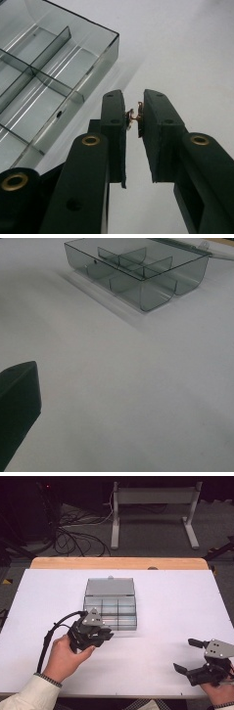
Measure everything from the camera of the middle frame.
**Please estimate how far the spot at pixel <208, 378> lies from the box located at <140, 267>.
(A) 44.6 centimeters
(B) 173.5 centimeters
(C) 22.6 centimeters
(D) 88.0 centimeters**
C

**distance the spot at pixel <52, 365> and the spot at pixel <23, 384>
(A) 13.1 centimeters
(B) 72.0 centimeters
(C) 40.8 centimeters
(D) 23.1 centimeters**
A

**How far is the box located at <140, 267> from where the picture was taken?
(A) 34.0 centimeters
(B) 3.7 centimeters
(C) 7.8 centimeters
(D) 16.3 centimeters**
A

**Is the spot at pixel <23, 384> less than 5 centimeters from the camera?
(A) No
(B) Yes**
A

